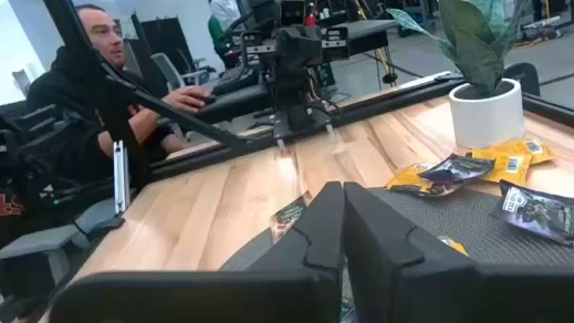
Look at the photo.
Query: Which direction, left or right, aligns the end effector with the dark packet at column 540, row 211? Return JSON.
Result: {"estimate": "right"}
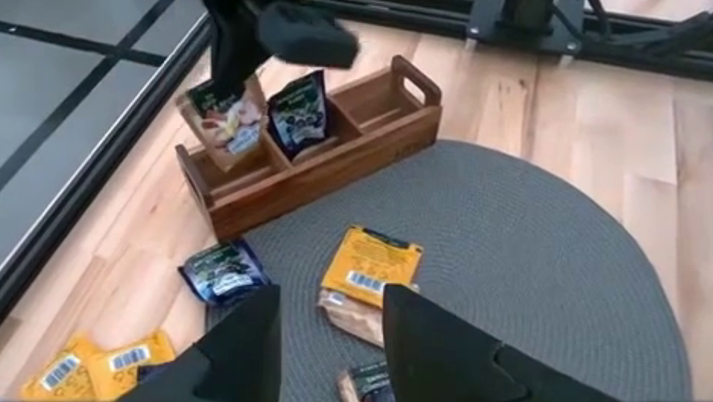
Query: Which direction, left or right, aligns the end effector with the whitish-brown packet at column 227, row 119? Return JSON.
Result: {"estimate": "left"}
